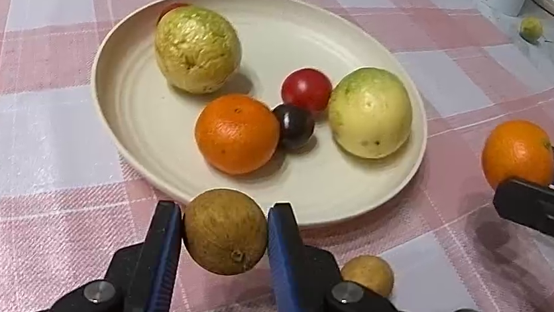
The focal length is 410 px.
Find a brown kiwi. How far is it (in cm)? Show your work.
Position in the image: (225, 226)
Edges: (225, 189), (225, 275)
Size in the image = 275 − 189 = 86 px
Real size ≈ 2.6 cm
Depth = focal length × real size / size in the image = 410 × 2.6 / 86 = 12.4 cm
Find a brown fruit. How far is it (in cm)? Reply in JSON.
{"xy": [368, 271], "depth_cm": 15.1}
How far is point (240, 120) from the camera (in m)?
0.188
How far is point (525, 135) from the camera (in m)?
0.141
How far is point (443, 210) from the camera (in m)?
0.205
